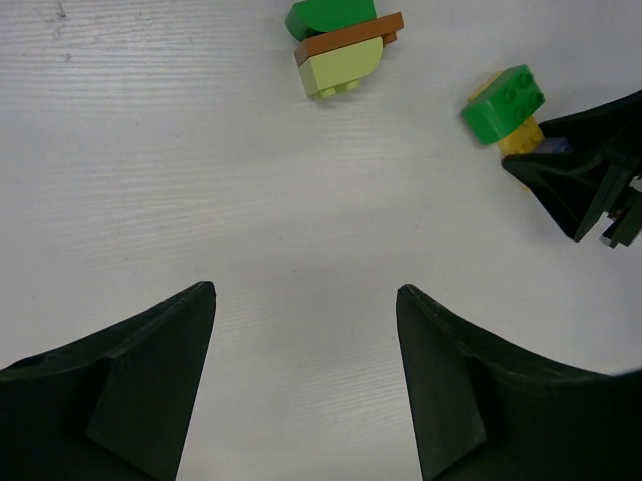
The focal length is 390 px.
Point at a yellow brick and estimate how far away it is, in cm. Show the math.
Location: (333, 72)
Endpoints: (303, 81), (381, 58)
Span in the image = √((381 - 303)² + (81 - 58)²) = 81 px
Actual span ≈ 4.9 cm
Depth = focal length × actual span / span in the image = 390 × 4.9 / 81 = 23.6 cm
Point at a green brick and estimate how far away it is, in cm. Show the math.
Location: (512, 99)
Endpoints: (487, 86), (521, 123)
Span in the image = √((521 - 487)² + (123 - 86)²) = 50 px
Actual span ≈ 3.5 cm
Depth = focal length × actual span / span in the image = 390 × 3.5 / 50 = 27.3 cm
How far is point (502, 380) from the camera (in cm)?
6.3
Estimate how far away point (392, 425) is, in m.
0.340
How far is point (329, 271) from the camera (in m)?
0.292
